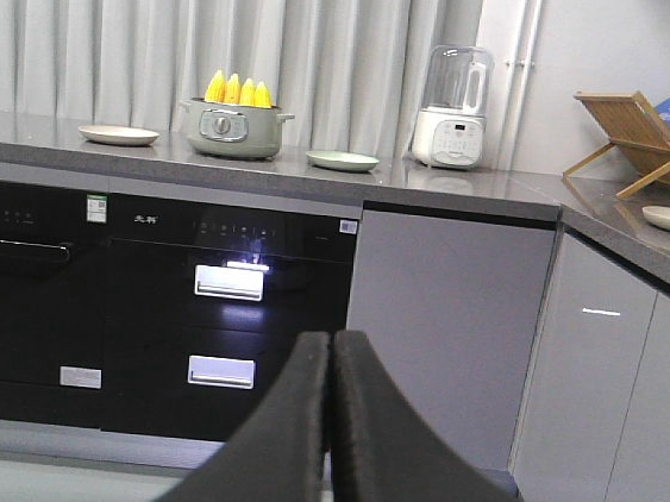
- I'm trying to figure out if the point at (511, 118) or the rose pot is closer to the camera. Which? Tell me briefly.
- This photo doesn't show any rose pot.
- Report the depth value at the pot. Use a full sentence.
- From where the picture was taken, the pot is about 143 cm away.
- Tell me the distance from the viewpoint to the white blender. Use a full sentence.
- Judging by eye, the white blender is 182 cm from the camera.
